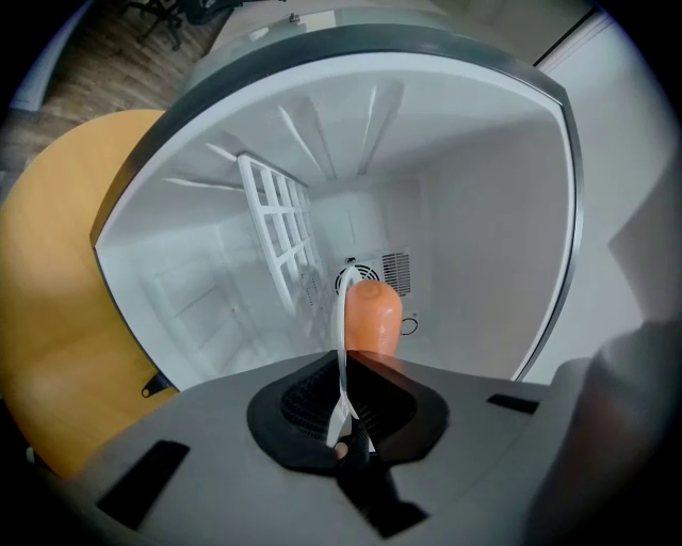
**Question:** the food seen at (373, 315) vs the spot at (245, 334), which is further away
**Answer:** the spot at (245, 334)

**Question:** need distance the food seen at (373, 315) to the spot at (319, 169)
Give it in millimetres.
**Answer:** 147 mm

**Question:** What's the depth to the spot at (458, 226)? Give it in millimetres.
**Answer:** 168 mm

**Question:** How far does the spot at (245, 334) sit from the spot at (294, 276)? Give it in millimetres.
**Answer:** 273 mm

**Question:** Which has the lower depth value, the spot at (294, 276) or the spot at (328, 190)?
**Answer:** the spot at (294, 276)

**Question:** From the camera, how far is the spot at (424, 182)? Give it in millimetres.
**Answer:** 214 mm

